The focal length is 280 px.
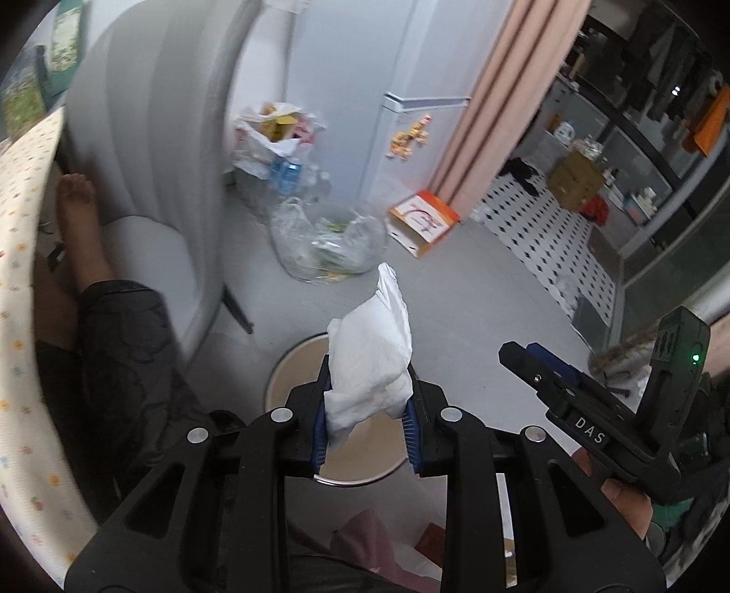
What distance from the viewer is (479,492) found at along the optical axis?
0.156 ft

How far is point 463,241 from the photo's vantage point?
1.24m

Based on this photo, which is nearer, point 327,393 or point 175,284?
point 327,393

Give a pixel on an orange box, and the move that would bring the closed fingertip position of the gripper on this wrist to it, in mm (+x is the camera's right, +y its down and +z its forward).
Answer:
[424, 219], offset (239, -329, 959)

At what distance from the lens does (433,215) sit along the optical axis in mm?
1116

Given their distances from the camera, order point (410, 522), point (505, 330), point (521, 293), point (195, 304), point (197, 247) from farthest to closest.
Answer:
point (521, 293) → point (505, 330) → point (410, 522) → point (195, 304) → point (197, 247)

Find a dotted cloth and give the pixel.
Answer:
[23, 319]

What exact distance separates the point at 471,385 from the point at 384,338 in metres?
0.94

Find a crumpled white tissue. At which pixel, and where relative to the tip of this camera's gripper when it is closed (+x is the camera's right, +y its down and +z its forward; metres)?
(372, 365), offset (0.003, -0.010, -0.038)

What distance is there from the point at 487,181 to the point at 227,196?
109.9cm

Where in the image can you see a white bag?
[269, 136]

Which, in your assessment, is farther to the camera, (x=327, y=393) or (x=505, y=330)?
(x=505, y=330)

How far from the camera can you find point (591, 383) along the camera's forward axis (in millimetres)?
176

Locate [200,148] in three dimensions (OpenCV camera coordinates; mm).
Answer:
(-172, -151, 228)

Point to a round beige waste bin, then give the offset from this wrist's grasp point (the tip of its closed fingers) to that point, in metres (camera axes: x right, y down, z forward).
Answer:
(292,365), offset (-0.115, 0.081, 0.294)

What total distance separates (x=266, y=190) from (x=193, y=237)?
1.999ft

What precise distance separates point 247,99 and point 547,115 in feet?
7.34

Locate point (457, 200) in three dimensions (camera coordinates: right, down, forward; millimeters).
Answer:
(413, -407, 1160)

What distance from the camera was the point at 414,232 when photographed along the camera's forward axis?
1.06 metres

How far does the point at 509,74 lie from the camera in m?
0.65

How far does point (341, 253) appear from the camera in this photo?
826mm

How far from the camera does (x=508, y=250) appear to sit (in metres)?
1.31
